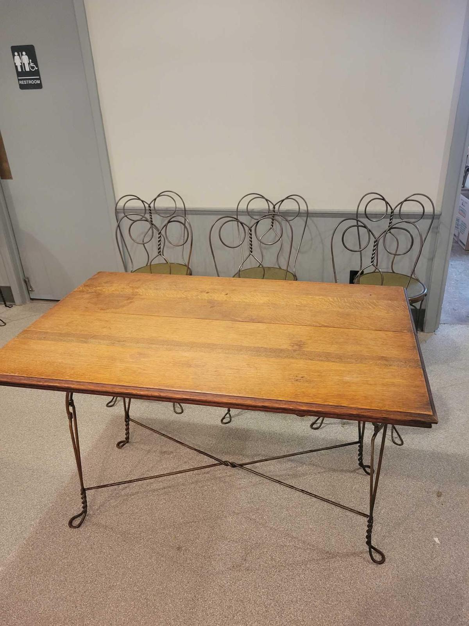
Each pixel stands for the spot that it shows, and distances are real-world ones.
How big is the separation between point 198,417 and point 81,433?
62 cm

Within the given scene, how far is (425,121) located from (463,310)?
1.52m

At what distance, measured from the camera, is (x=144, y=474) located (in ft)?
6.40

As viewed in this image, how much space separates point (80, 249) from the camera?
336cm

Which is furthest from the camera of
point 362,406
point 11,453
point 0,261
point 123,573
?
point 0,261

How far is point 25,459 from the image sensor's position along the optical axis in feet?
6.81

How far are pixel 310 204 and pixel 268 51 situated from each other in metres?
0.93

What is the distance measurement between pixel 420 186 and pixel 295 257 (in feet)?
2.95

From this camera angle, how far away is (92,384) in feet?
4.19

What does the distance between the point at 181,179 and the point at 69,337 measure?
173cm

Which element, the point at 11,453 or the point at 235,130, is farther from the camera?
the point at 235,130

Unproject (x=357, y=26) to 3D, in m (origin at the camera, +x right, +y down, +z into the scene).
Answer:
(0.69, -1.60, 2.37)

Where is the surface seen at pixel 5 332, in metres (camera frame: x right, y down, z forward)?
(-1.76, 0.15, 3.24)

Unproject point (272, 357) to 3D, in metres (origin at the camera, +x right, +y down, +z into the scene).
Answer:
(0.12, 0.15, 1.38)

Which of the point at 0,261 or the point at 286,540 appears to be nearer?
the point at 286,540

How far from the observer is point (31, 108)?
2.97 metres

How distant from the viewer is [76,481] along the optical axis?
75.7 inches

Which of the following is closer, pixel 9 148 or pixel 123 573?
pixel 123 573

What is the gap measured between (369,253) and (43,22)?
8.52 ft

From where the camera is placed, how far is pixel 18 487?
6.26ft

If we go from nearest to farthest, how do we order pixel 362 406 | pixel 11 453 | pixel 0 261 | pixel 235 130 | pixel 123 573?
pixel 362 406 → pixel 123 573 → pixel 11 453 → pixel 235 130 → pixel 0 261

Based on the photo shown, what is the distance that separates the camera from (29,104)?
2963 mm

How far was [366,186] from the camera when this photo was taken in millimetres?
2713
